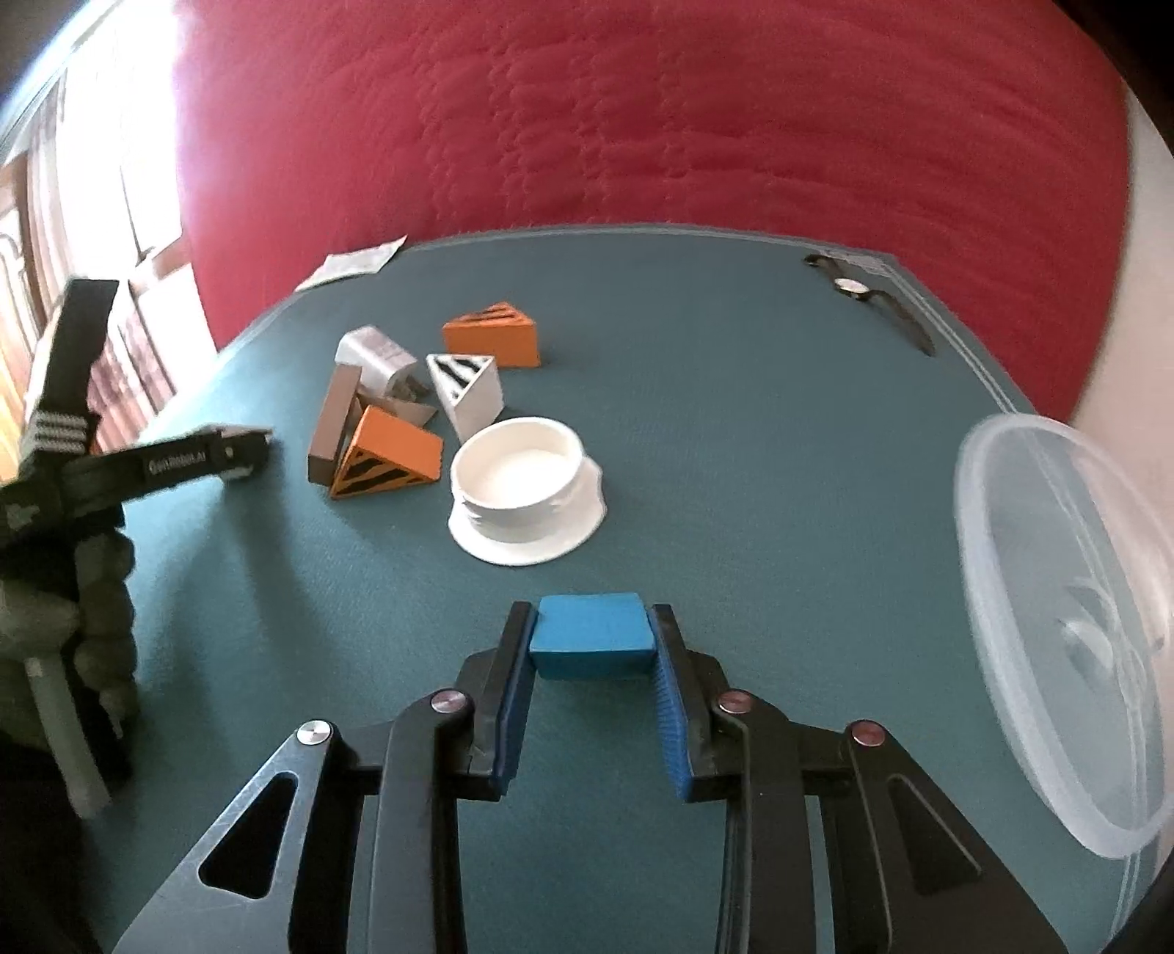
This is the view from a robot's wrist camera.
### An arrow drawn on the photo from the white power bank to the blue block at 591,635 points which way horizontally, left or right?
Right.

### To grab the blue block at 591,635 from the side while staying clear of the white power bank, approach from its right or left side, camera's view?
Right.

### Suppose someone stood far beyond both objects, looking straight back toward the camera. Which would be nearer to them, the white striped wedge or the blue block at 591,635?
The white striped wedge.

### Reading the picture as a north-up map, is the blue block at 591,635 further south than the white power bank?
Yes.

